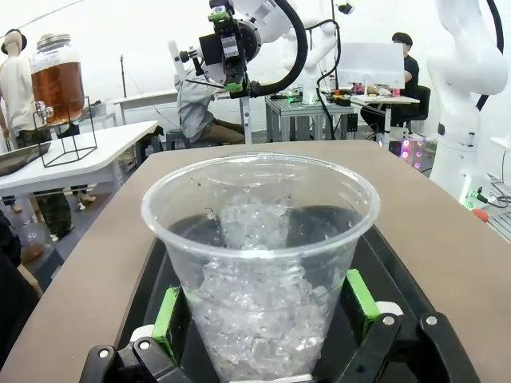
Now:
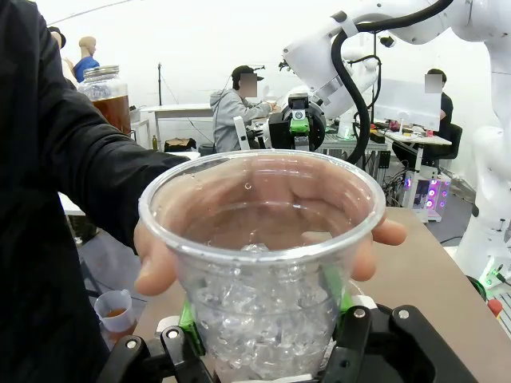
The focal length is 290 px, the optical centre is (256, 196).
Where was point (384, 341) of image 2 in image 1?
on the gripper
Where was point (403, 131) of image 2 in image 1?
[368, 92]
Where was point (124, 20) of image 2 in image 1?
[84, 18]
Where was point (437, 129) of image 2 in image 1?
[402, 87]
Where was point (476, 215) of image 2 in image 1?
[442, 133]
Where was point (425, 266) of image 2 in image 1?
[392, 179]
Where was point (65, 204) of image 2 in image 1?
[24, 177]
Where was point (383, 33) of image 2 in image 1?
[340, 2]
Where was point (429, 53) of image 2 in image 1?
[391, 21]
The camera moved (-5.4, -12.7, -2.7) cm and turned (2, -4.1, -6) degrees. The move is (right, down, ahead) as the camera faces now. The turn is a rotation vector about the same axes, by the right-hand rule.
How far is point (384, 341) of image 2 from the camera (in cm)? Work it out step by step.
Match in image 1: it moves with the camera, so can't triangulate
Estimated depth ≈ 9.6 cm
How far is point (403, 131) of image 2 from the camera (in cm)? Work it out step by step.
Match in image 1: (368, 92)
Lens distortion: too large to triangulate
Estimated depth ≈ 213.4 cm
